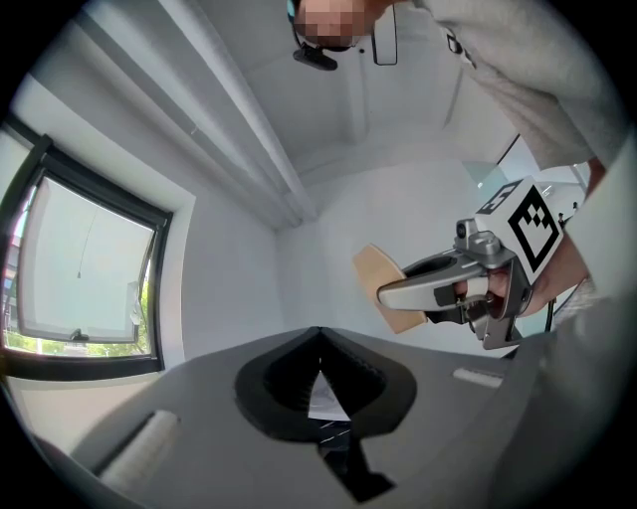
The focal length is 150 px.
How much distance separates the camera from the point at column 214, row 159?
(1) 14.9 inches
(2) 26.3 inches
(2) 26.3 inches
How much more distant than the point at column 181, row 257 is the point at column 430, row 329?
(1) 16.6 inches
(2) 8.9 inches
(1) 16.6 inches
The point at column 259, row 255 is how far from the point at column 377, row 319?
(1) 13.9 inches
(2) 43.5 inches
(3) 24.6 inches
(4) 77.0 inches
(2) 43.5 inches
Is the distance from the camera to the point at column 432, row 143 greater than the distance to the point at column 377, row 319?
(1) No
(2) Yes
(2) Yes
Measured from the camera, is the point at column 259, row 255 farther than the point at column 311, row 159?
(1) Yes
(2) No
(2) No
Please compute the straight-line distance between the point at column 432, row 143 and the point at column 311, row 159.
(1) 7.4 inches
(2) 15.1 inches
(3) 61.6 inches
(4) 30.5 inches
(3) 61.6 inches
Let me check the distance from the point at column 430, row 329 to the point at column 181, row 257.
(1) 108.9 inches
(2) 177.6 inches
(3) 41.0 inches
(4) 66.8 inches
(4) 66.8 inches
